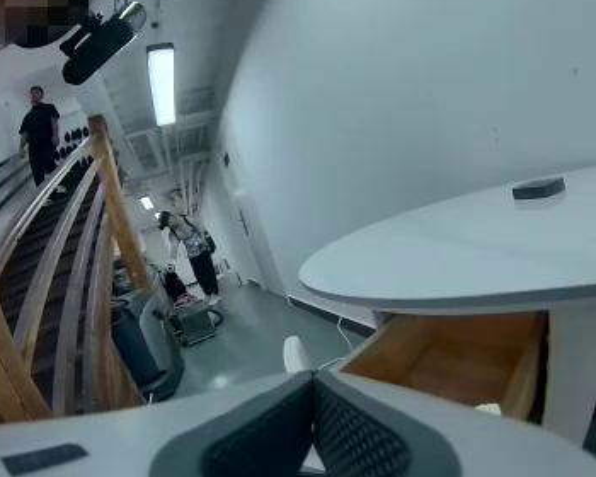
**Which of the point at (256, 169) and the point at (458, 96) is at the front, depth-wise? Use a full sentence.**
Weighing the point at (256, 169) against the point at (458, 96) for camera distance, the nearer is the point at (458, 96).

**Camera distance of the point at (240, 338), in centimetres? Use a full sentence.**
The range from the camera to the point at (240, 338) is 228 cm.

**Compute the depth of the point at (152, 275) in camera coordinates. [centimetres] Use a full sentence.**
Measured from the camera, the point at (152, 275) is 259 cm away.

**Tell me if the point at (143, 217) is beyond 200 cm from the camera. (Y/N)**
Y

